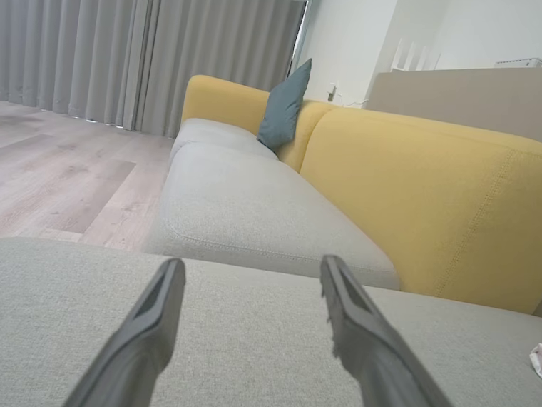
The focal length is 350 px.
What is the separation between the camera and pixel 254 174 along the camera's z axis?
3.874ft

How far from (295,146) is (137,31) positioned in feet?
7.869

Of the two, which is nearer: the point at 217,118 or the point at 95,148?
the point at 95,148

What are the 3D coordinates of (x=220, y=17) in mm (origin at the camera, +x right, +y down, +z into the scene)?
(-489, -1786, 3493)

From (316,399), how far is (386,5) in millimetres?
2139

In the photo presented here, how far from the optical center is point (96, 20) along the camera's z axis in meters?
3.250

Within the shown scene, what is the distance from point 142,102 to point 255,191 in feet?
9.964

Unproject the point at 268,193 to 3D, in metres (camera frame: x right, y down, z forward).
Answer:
(-0.008, -0.025, 0.978)

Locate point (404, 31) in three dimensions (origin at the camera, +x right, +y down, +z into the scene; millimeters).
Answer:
(676, -873, 1890)

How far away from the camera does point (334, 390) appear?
30.5cm

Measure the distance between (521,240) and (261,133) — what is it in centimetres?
161.5

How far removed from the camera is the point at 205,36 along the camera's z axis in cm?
351.1

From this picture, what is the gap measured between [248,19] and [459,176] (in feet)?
10.956

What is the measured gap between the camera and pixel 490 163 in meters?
0.726

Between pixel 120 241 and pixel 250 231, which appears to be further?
pixel 120 241

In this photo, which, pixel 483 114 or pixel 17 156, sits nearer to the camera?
pixel 483 114

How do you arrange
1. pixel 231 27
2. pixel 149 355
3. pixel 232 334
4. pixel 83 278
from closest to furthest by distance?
pixel 149 355
pixel 232 334
pixel 83 278
pixel 231 27

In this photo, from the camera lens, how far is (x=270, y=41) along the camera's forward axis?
12.002 ft

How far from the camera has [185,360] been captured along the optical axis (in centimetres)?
29.2

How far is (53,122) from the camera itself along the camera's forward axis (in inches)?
114.85

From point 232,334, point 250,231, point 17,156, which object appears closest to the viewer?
point 232,334

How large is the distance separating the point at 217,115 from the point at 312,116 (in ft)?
4.129

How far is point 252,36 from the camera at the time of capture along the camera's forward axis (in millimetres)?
3606
